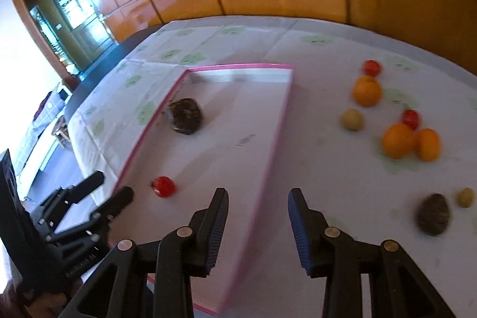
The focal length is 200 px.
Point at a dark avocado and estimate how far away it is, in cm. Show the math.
Position in the image: (185, 116)
Endpoints: (182, 98), (190, 135)
Size in the image = sqrt((190 - 182)**2 + (135 - 98)**2) = 38 px
Real size ~ 4.9 cm
Distance from the camera = focal length * real size / size in the image = 200 * 4.9 / 38 = 25.8 cm
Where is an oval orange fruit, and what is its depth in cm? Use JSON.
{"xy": [429, 144], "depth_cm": 16.7}
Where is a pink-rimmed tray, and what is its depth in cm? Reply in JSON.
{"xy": [240, 145], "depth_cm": 23.8}
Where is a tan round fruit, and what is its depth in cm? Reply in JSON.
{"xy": [352, 119], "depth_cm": 21.6}
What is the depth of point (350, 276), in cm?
5.1
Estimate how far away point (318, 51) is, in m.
0.319
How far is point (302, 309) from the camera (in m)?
0.131
